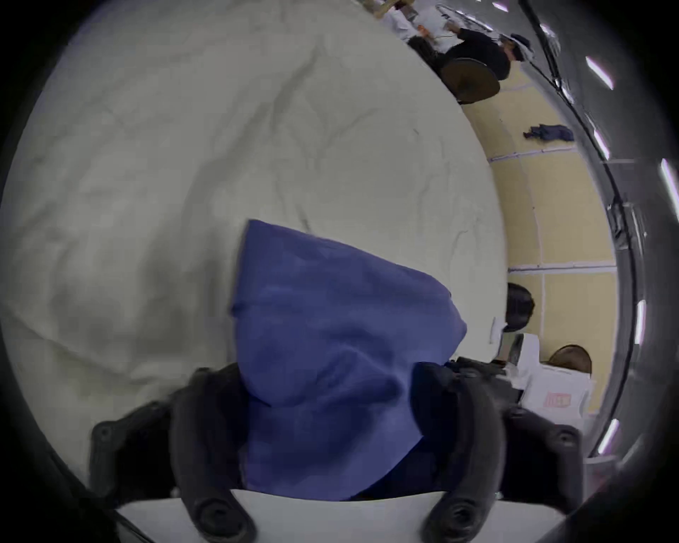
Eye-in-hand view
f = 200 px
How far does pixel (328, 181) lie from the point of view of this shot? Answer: 13.6 centimeters
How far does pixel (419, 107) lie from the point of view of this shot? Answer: 25.6 centimeters
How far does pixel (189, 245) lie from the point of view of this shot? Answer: 8.1 centimeters
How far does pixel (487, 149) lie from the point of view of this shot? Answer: 129.0 centimeters
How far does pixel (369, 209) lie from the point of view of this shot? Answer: 16.2 centimeters
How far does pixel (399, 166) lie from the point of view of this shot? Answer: 19.5 centimeters
